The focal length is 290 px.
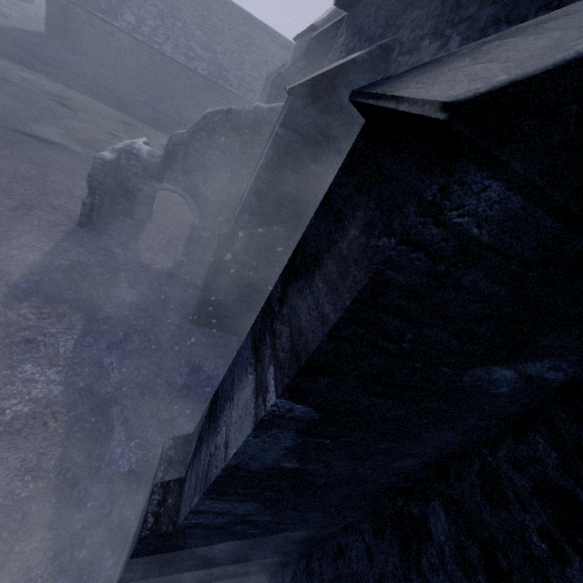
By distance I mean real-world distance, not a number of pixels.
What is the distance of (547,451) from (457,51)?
1517 mm

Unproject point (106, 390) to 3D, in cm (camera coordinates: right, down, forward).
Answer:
(-289, 154, 454)

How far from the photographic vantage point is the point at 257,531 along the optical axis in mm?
1926

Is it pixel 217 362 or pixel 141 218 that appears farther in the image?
pixel 141 218

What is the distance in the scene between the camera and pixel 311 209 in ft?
15.7

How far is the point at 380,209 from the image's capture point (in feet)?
2.62

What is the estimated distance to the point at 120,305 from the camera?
592 centimetres

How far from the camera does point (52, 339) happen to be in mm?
4766

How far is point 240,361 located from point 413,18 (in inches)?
181

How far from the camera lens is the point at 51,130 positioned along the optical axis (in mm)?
10469

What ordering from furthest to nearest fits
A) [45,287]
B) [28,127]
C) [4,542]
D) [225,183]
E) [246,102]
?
[246,102], [28,127], [225,183], [45,287], [4,542]

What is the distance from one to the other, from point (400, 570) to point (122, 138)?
16.3 m

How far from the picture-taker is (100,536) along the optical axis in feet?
10.8

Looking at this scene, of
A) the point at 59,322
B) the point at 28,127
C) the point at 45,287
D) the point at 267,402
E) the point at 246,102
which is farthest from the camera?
the point at 246,102

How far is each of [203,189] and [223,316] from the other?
3888 mm

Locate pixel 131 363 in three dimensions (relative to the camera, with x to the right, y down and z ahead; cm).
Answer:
(-279, 125, 508)

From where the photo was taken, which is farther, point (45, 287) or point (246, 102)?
point (246, 102)

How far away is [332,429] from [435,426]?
0.46 meters

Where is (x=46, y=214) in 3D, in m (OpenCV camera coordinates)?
(-5.87, -1.85, 6.99)

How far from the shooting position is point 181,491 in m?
1.93

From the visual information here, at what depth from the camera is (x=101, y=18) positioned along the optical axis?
22531 millimetres

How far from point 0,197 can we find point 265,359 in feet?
29.3

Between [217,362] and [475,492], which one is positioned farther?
[217,362]
